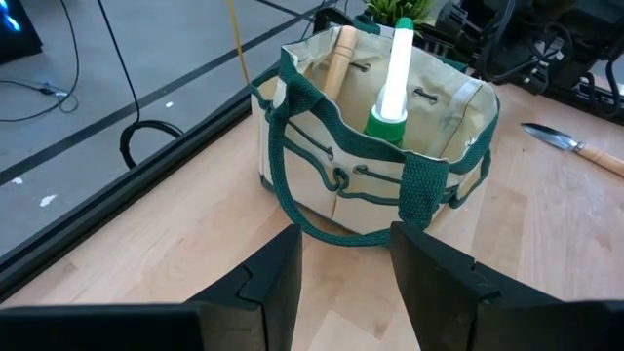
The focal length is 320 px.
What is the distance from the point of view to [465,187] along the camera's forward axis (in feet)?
0.732

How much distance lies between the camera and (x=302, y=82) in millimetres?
205

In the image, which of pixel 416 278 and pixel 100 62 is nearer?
pixel 416 278

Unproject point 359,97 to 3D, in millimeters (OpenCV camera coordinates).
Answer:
(46, -83, 322)

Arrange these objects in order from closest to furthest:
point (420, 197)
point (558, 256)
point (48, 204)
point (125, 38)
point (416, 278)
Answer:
1. point (416, 278)
2. point (420, 197)
3. point (558, 256)
4. point (48, 204)
5. point (125, 38)

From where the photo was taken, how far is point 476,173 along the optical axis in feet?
0.762

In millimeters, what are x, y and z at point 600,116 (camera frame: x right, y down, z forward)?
(482, -105, 527)

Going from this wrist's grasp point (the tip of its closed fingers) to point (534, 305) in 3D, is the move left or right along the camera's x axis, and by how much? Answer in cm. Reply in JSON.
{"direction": "right", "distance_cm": 2.3}

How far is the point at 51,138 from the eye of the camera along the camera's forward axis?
1.416m

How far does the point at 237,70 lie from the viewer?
77.44 inches

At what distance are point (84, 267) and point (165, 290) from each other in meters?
0.070

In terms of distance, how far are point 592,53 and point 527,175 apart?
261 mm

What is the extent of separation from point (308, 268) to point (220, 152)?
0.168 metres

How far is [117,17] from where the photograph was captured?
86.87 inches

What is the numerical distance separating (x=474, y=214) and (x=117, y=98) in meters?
1.843

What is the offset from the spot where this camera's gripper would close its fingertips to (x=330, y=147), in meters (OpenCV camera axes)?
(0.000, -0.040, 0.106)

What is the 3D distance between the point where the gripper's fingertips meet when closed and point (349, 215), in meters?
0.154

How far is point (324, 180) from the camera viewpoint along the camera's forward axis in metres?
0.226

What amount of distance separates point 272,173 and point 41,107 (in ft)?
6.195

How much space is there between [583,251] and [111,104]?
74.99 inches

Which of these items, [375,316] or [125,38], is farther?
[125,38]

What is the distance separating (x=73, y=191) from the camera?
1.255m

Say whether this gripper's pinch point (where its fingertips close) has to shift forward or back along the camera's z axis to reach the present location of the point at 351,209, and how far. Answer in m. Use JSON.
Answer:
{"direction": "forward", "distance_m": 0.141}

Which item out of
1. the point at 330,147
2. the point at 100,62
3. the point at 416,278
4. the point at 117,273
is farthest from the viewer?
the point at 100,62

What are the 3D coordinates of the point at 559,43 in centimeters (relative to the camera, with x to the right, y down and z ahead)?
(40.5, -22.4, 51.7)

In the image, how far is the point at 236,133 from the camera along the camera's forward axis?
38.2cm

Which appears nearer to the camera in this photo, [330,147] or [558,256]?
[330,147]
